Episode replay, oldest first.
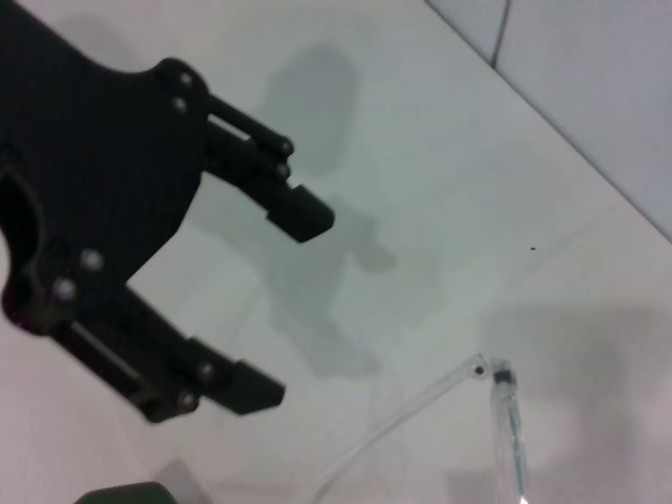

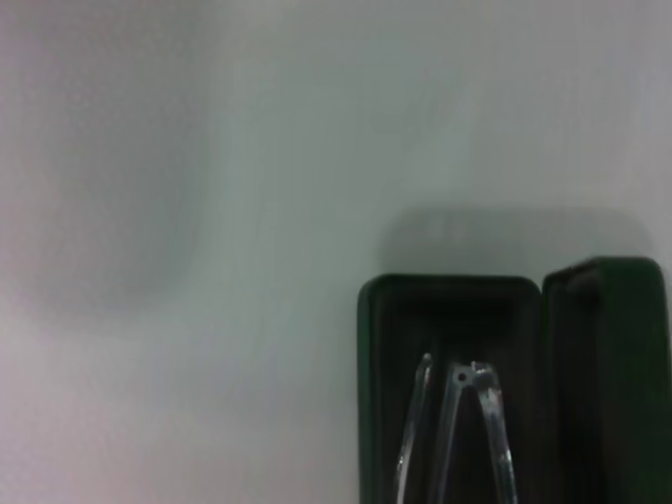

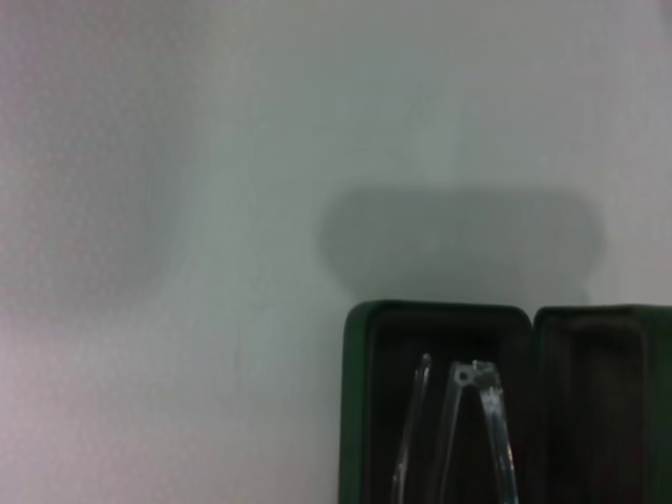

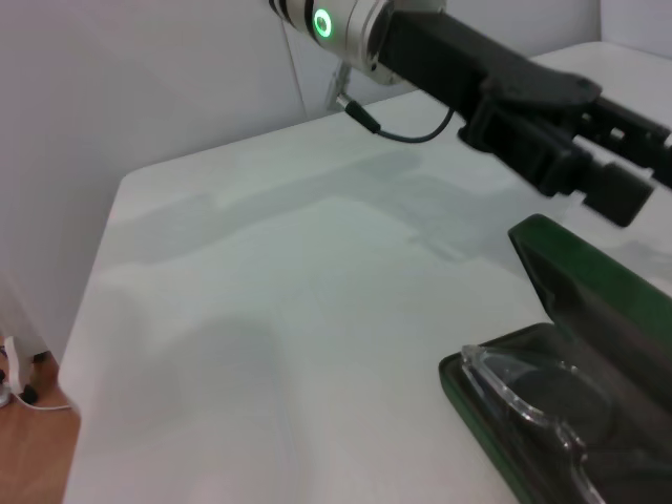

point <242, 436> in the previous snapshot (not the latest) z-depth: 206 mm
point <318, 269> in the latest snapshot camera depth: 446 mm
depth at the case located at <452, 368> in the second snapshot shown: 218 mm
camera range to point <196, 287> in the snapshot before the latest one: 205 mm
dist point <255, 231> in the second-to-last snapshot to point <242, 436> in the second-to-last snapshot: 67 mm
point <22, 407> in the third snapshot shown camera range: 187 mm
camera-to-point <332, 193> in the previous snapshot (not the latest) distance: 222 mm
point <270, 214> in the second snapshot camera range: 230 mm
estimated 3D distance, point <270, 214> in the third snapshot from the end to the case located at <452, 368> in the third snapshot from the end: 84 mm
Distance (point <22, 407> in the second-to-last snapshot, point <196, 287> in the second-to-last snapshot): 60 mm
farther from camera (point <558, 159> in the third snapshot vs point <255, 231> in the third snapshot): Point <558, 159> in the third snapshot
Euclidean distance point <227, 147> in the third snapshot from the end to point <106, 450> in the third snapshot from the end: 110 mm
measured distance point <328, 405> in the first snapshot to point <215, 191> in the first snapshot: 162 mm
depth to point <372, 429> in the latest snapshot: 305 mm
